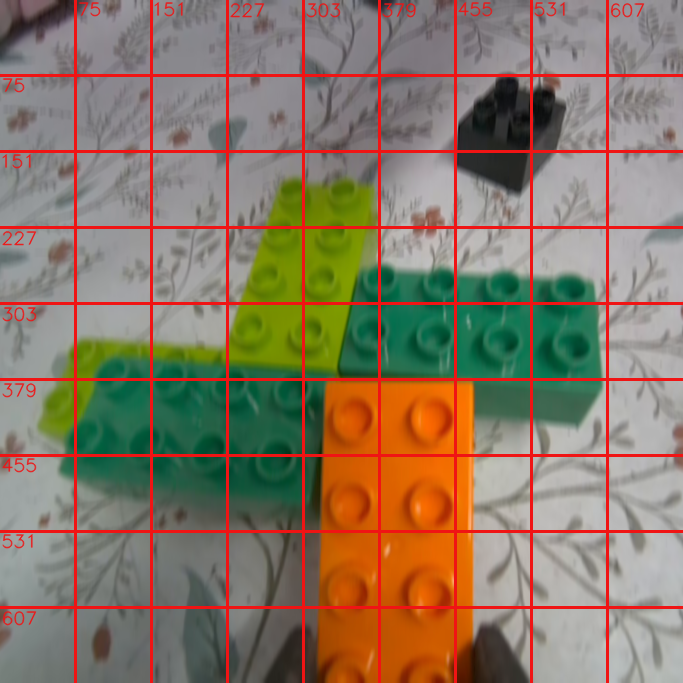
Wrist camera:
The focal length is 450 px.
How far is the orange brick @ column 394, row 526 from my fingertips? 2.7 centimetres
